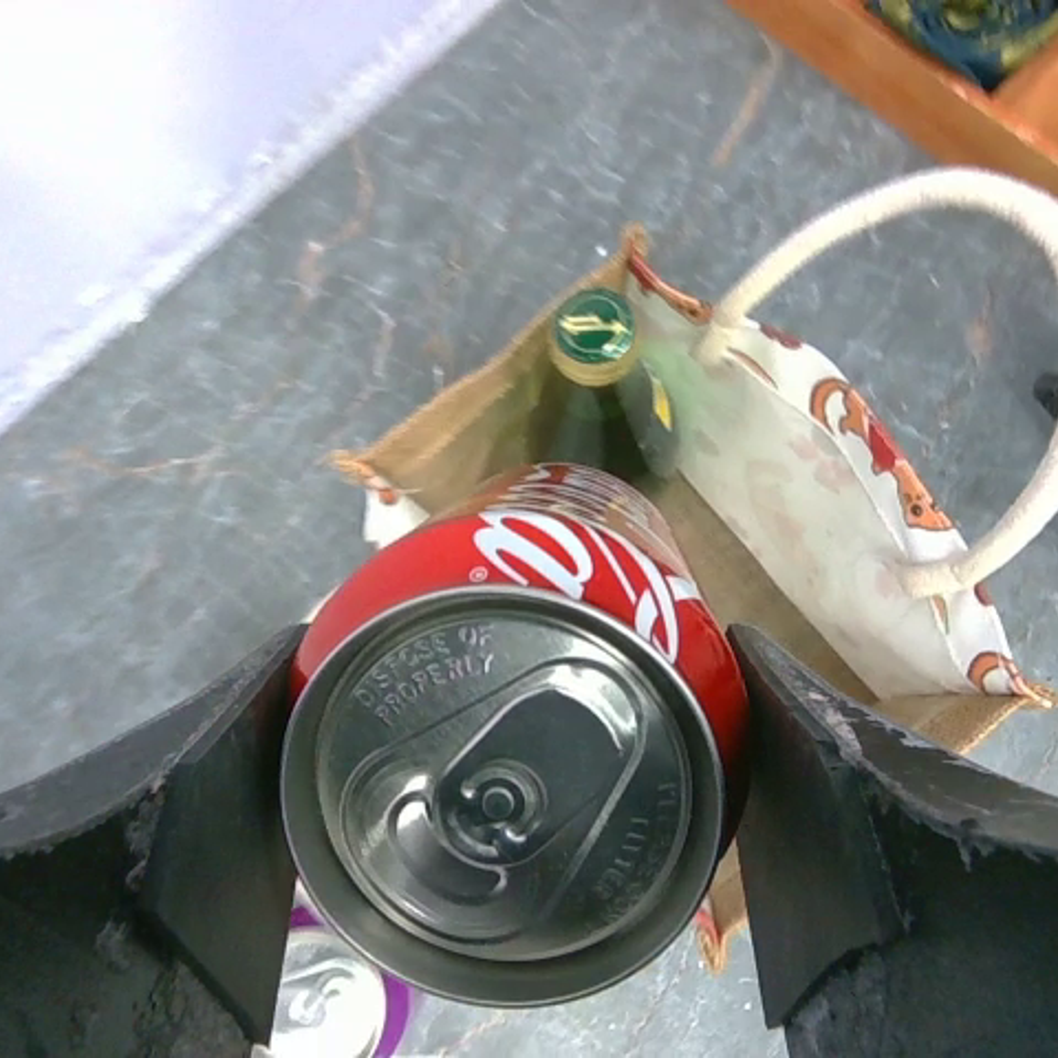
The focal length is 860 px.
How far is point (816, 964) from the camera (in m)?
0.09
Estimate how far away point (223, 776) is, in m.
0.09
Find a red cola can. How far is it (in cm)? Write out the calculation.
Pixel: (516, 728)
Edges: (397, 540), (628, 972)
Size in the image = √((628 − 397)² + (972 − 540)²) = 490 px
Physical size ≈ 6.1 cm
Depth = focal length × physical size ÷ size in the image = 860 × 6.1 ÷ 490 = 10.7 cm
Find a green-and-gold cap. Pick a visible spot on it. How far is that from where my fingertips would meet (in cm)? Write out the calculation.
Where the fingertips would meet: at (519, 638), depth ≈ 14.9 cm
Green-and-gold cap: at (591, 336), depth ≈ 26.1 cm
Forward = object depth − fingertip depth = 26.1 − 14.9 = 11.2 cm
Right of the fingertips ≈ 2.0 cm
Down from the fingertips ≈ -7.7 cm
Total distance = √(forward² + right² + down²) = √(11.2² + 2.0² + (-7.7)²) = 13.7 cm
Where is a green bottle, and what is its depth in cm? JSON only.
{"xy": [605, 408], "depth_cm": 29.9}
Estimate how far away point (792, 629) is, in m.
0.42
